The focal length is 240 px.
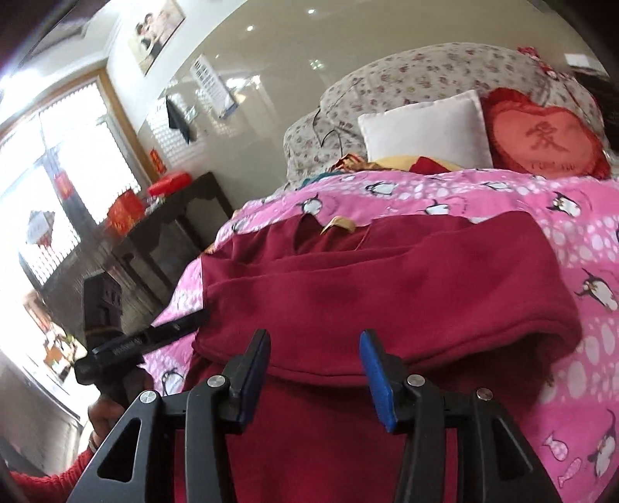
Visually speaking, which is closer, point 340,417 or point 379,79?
point 340,417

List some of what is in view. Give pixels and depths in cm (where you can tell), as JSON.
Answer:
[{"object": "red heart cushion", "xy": [542, 135]}, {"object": "yellow neck label", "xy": [341, 224], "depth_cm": 28.4}, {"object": "dark wooden table", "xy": [174, 216], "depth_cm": 144.7}, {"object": "white pillow", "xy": [425, 131], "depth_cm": 51.1}]

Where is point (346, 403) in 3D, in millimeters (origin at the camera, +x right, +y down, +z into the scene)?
(26, 96, 158)

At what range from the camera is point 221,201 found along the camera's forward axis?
5.833 feet

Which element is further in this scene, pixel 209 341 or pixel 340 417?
pixel 209 341

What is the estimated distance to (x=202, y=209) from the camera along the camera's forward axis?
6.560 feet

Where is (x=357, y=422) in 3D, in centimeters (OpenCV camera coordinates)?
(3.3, 10.4, 14.2)

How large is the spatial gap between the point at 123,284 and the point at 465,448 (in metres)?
2.579

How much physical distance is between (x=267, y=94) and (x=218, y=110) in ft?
1.438

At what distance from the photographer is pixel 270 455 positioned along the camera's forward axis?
0.495 ft

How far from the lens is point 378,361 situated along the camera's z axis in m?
0.089

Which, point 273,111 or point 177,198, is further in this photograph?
point 177,198

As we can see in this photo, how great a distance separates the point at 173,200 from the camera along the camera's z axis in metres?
1.413

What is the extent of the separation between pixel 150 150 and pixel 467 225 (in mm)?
2651

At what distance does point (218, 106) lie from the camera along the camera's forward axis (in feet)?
3.916

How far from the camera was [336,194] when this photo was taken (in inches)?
14.87

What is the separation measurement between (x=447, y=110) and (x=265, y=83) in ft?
3.252

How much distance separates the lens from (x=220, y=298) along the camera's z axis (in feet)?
0.779
